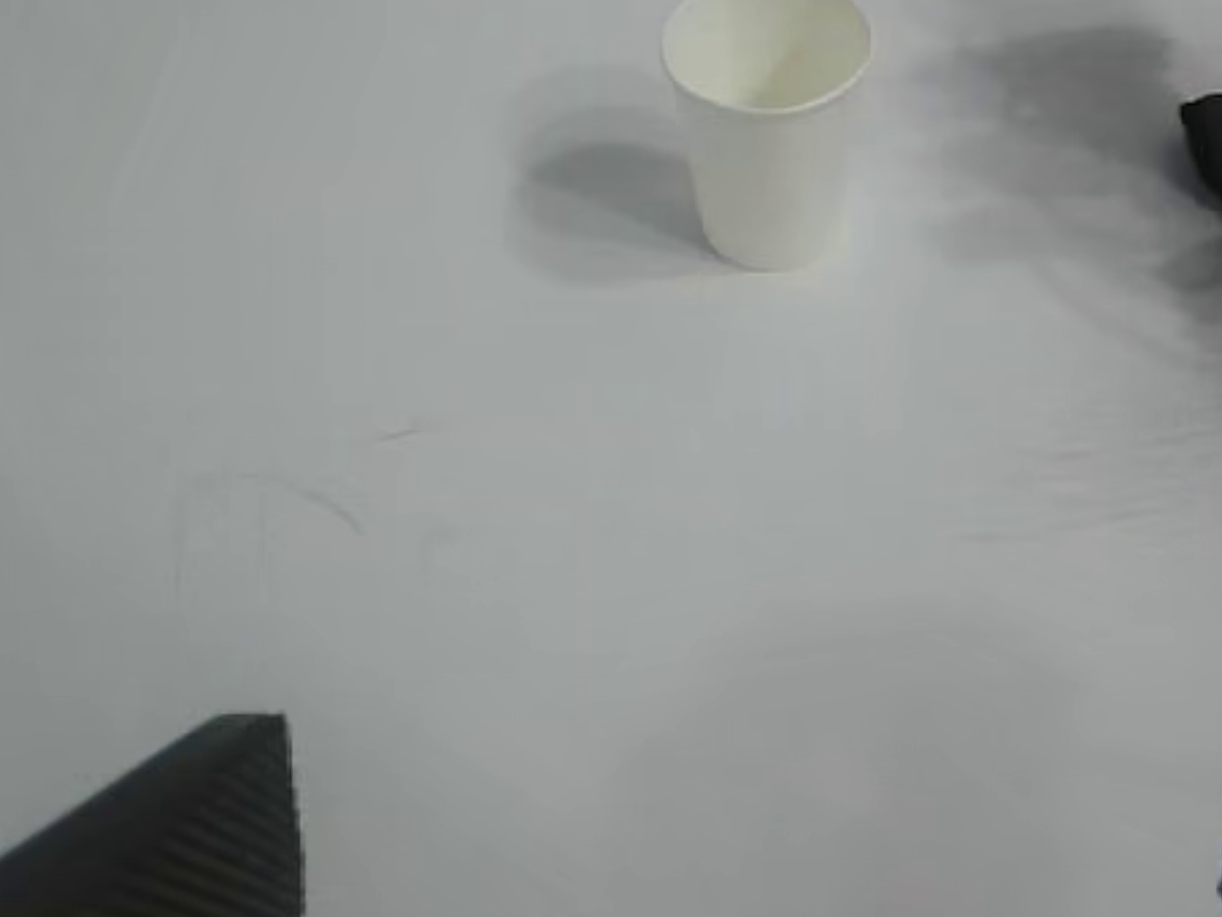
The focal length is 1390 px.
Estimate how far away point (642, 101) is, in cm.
57.0
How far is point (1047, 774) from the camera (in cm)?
38.6
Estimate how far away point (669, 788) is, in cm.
38.5
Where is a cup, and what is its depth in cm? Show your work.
Position in the image: (766, 55)
Opposite edges: (682, 123), (850, 123)
Span in pixels = 850 - 682 = 168 px
Physical span ~ 5.5 cm
Distance from the camera = focal length * physical span / span in pixels = 1390 * 5.5 / 168 = 45.5 cm
